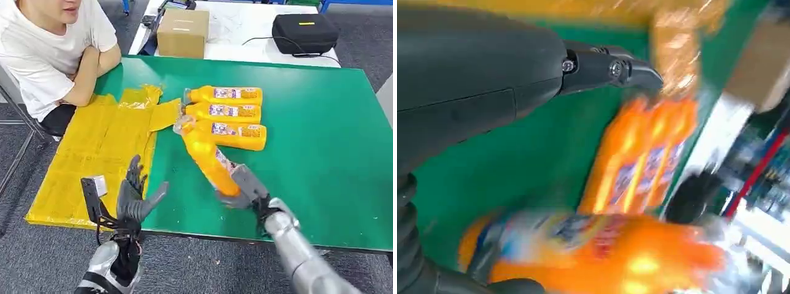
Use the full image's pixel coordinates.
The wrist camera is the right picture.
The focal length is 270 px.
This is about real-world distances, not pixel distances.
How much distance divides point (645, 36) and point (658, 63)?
0.048m

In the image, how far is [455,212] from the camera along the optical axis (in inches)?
12.22

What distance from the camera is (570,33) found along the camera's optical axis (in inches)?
12.04

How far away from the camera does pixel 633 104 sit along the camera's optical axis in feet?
1.487

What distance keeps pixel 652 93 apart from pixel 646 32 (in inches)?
4.06

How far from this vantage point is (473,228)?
0.341 metres

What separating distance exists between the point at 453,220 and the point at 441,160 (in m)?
0.089

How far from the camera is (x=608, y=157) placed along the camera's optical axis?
456mm

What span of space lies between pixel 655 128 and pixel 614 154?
93mm

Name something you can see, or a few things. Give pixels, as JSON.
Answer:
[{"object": "lifted bottle", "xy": [593, 251]}]

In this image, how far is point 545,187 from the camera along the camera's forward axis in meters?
0.413

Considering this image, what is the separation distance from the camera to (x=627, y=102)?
456 millimetres

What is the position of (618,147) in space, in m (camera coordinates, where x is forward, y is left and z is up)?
(0.446, -0.041, -0.001)

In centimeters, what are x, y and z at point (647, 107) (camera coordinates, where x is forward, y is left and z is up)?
(46.0, -9.2, 6.8)

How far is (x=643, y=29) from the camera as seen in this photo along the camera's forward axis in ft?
1.299
